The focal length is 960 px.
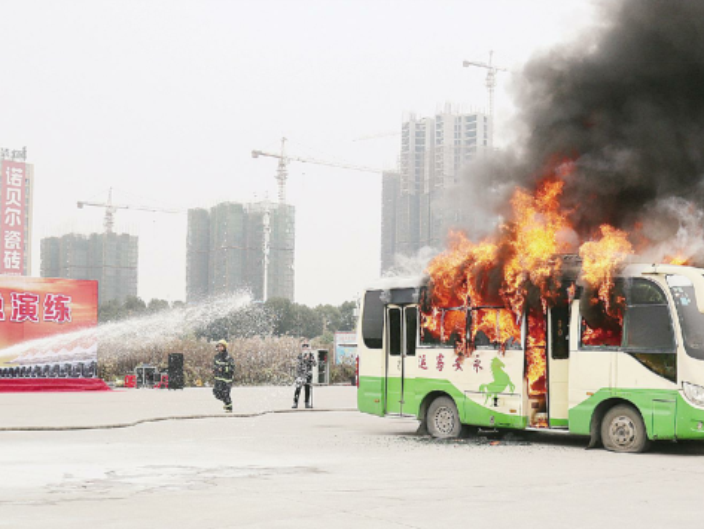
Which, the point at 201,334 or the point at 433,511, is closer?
the point at 433,511

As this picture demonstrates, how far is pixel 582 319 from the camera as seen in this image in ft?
46.1

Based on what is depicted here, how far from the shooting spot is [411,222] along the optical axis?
36849mm

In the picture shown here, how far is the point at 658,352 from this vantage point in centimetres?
1329

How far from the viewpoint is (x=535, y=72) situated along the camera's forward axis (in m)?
16.8

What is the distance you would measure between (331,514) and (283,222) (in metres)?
60.5

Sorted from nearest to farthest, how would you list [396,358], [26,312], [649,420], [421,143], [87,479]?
1. [87,479]
2. [649,420]
3. [396,358]
4. [26,312]
5. [421,143]

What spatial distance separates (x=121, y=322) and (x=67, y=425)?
991 inches

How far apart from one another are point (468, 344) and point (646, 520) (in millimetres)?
7245

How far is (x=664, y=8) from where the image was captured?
15.9 meters

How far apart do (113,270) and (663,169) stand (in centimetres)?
6358

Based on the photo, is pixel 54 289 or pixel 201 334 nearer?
pixel 54 289

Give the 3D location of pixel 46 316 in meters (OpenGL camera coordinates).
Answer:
(-10.37, -1.77, -32.21)

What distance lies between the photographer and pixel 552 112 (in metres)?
16.5

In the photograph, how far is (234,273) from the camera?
62385mm

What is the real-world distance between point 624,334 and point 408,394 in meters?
3.76

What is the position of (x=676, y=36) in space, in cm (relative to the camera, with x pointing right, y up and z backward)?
(518, 365, -1581)

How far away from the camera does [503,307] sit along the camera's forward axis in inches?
581

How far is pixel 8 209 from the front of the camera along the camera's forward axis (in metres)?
66.8

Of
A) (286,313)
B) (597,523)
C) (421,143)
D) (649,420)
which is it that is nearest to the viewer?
(597,523)

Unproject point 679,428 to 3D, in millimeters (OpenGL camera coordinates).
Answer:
(4313, -2163, -13042)

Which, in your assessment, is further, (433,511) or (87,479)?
(87,479)

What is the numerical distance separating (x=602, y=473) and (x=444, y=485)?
2310 millimetres
